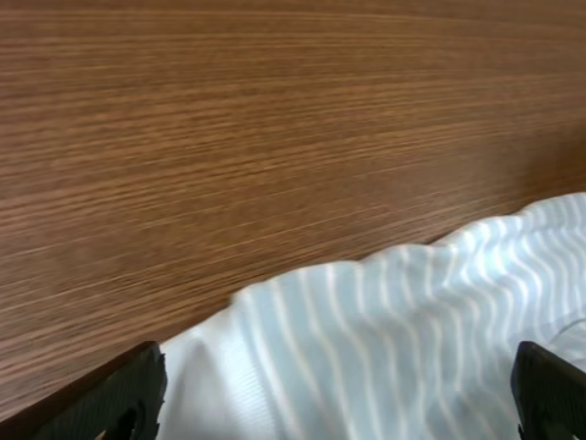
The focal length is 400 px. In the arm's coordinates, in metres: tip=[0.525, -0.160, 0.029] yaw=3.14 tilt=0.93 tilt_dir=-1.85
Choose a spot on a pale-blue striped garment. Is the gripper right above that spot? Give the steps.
Pale-blue striped garment: at (383, 335)
Going straight down, the gripper lands at: (298, 370)
Error right in the picture ≈ 0.031 m
Error up in the picture ≈ 0.013 m
Picture right, in the arm's axes = (cos(yaw), sin(yaw)) = (cos(3.14), sin(3.14)) = (-1.000, 0.002)
Picture up, in the arm's axes = (-sin(yaw), cos(yaw)) = (-0.002, -1.000)
Move = error right * picture right + error up * picture up = 0.031 * (-1.000, 0.002) + 0.013 * (-0.002, -1.000) = (-0.031, -0.013) m
Goal = tip + move = (0.525, -0.160) + (-0.031, -0.013) = (0.494, -0.173) m
Length of the move = sqrt((-0.031)^2 + (-0.013)^2) = 0.034 m
Lined up (within 0.02 m)? 0.034 >= 0.02, so no
